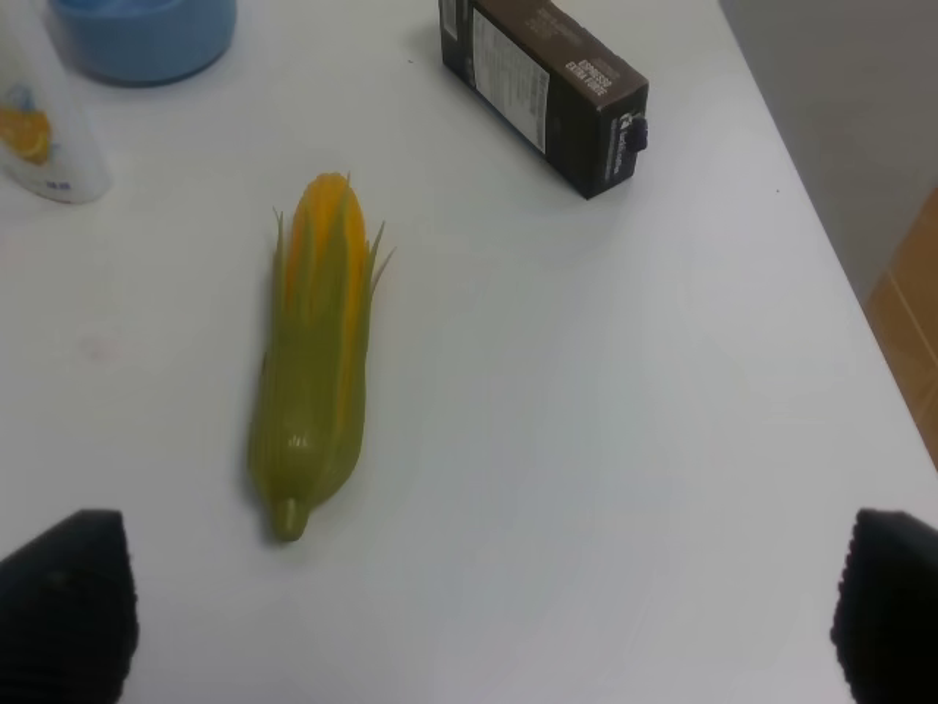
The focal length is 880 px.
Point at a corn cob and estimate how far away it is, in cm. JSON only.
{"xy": [311, 355], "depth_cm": 38.1}
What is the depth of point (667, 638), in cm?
35.4
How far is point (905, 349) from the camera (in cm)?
141.9
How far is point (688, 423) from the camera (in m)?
0.41
